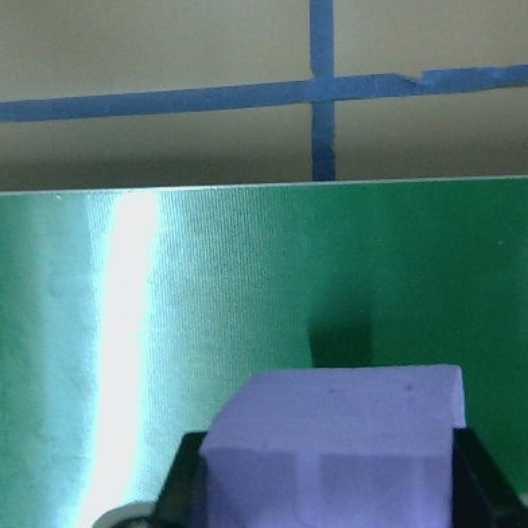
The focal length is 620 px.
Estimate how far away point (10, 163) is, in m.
0.301
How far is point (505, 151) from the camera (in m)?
0.254
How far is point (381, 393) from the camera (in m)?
0.154
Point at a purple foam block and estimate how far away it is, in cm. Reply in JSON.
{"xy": [327, 462], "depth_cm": 13.1}
